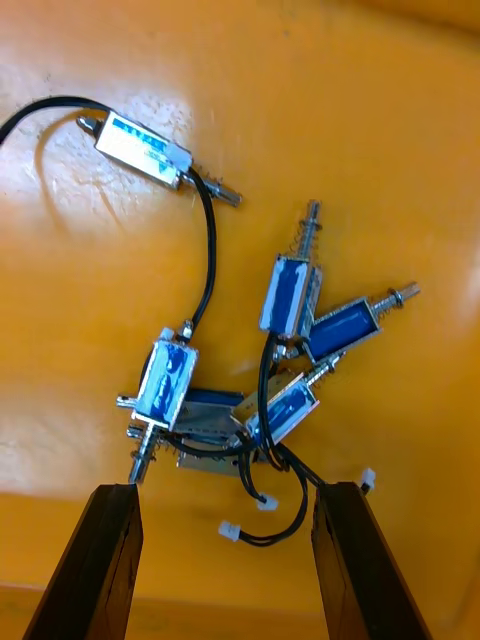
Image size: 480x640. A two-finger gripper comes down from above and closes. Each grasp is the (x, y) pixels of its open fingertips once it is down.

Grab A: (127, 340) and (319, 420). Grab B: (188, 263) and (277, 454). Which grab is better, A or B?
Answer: A

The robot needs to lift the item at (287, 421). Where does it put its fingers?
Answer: [[131, 321], [331, 405]]

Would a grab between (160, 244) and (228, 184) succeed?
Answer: No

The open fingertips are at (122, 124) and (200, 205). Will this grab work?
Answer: No

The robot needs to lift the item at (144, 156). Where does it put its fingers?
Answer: [[131, 211], [201, 128]]

